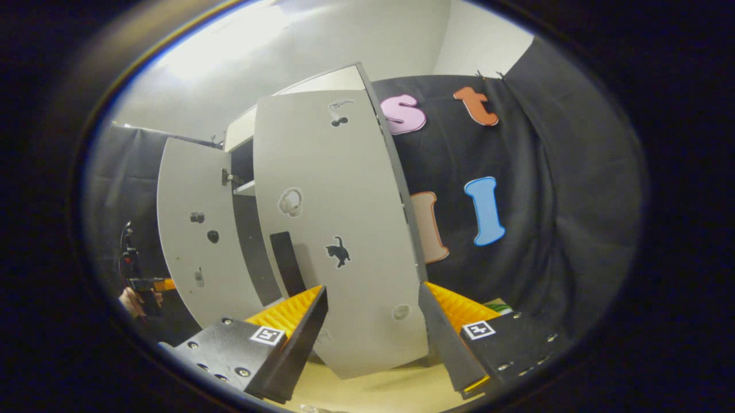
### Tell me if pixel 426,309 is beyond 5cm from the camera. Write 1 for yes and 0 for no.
1

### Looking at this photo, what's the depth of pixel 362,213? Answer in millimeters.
325

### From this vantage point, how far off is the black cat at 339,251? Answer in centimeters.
31.0

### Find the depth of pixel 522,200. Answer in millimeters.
619

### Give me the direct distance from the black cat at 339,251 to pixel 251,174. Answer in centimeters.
51.9

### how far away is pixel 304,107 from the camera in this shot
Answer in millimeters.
305

